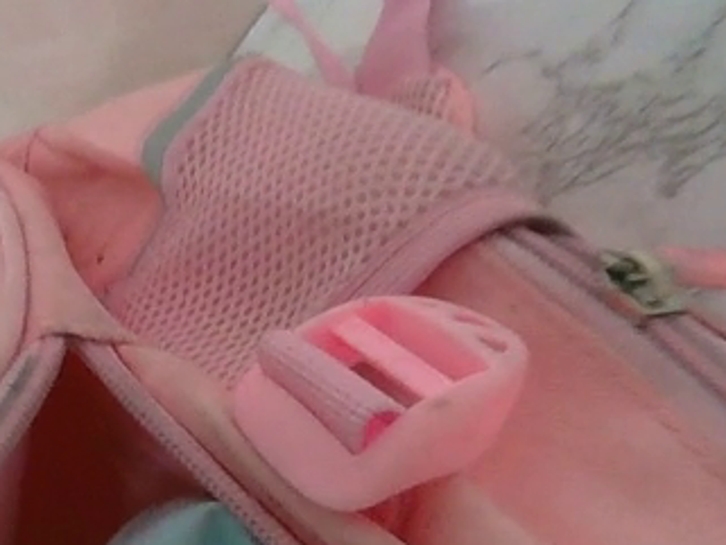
Operator: How far off is the surface at (197, 30) from whoever took this picture? Use inches. Roughly is fine.
Robot: Approximately 14 in
Operator: Out of the surface at (638, 168) and the surface at (123, 89), which one is the farther away?
Robot: The surface at (123, 89)
Operator: The surface at (123, 89) to the surface at (602, 204), how far? Use inches. Roughly is fine.
Robot: Approximately 9 in
Operator: what depth is the surface at (711, 191) at
Use inches. Roughly is fine.
Robot: Approximately 8 in
Operator: Range to the surface at (616, 200)? Use inches. Roughly is fine.
Robot: Approximately 9 in
